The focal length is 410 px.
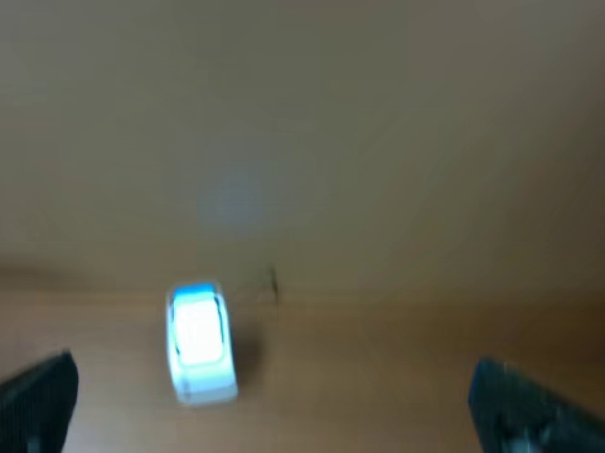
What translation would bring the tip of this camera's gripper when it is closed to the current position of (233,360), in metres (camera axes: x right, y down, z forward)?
(-0.101, 0.176, 0.541)

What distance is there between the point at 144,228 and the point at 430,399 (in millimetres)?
503

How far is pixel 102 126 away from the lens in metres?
0.549

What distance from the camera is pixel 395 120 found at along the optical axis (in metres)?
0.525

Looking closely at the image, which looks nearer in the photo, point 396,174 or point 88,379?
point 396,174

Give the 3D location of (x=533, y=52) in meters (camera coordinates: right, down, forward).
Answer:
(0.257, -0.194, 0.470)

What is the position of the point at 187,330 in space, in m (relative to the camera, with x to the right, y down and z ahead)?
(-0.171, 0.153, 0.593)

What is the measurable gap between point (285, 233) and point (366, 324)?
0.656 feet

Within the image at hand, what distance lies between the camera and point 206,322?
1.966 ft

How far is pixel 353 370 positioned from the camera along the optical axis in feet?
2.003

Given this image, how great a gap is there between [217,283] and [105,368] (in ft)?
0.749

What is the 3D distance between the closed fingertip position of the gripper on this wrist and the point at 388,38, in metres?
0.458

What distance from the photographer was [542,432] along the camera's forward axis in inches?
2.87

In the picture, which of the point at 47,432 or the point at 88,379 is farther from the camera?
the point at 88,379

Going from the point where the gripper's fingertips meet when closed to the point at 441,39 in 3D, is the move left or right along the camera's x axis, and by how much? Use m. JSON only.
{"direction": "right", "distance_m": 0.161}

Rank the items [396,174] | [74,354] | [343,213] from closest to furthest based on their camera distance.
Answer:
[396,174] → [343,213] → [74,354]

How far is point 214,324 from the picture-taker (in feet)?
1.960

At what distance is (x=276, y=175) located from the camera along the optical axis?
58.5 cm

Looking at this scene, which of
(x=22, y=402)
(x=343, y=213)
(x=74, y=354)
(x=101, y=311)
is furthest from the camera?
(x=101, y=311)

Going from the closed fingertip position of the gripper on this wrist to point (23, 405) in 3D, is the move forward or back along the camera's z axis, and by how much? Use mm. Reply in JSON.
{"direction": "back", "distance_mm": 23}

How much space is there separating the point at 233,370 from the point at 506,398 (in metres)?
0.545

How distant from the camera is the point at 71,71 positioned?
0.500m

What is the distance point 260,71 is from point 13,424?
1.576ft

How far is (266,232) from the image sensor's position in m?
0.651

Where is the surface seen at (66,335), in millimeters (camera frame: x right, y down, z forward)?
(-423, 196, 701)

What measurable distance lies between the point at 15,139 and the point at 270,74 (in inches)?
15.42

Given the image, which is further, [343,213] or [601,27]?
[343,213]
